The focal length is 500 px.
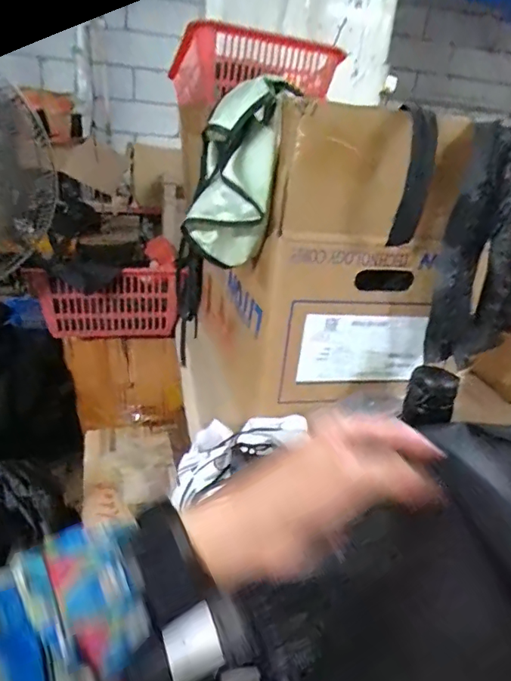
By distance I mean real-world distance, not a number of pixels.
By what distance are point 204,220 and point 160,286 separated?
0.513 m

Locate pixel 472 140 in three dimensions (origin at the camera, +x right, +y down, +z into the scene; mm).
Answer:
(252, -233, 580)

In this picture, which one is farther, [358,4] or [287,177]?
[358,4]

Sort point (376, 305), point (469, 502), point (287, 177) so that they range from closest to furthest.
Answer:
point (469, 502)
point (287, 177)
point (376, 305)

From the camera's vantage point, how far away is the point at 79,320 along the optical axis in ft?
3.603

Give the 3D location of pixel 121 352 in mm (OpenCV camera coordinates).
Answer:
(-330, 29, 1225)

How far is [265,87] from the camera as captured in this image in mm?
569

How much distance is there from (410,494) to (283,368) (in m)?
0.425

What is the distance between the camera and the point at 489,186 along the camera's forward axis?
0.586 meters

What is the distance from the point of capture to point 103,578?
0.264m

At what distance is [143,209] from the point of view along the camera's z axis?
9.120 feet

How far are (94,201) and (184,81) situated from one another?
4.272 ft

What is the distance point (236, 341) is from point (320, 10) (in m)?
1.334

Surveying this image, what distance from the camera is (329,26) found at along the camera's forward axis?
1.596 meters

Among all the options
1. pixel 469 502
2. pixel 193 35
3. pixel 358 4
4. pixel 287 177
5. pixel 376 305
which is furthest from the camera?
pixel 358 4

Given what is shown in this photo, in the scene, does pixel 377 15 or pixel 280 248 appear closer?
pixel 280 248

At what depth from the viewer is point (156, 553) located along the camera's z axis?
277 mm

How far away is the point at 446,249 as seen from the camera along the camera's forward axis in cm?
60.9

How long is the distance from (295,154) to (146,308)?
64.3cm

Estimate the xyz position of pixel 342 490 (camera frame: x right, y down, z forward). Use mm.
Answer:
(47, 80, 266)

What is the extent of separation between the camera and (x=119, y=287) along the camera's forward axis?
1.074 metres

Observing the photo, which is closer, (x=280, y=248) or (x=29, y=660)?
(x=29, y=660)

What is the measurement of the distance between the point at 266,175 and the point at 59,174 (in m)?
1.665
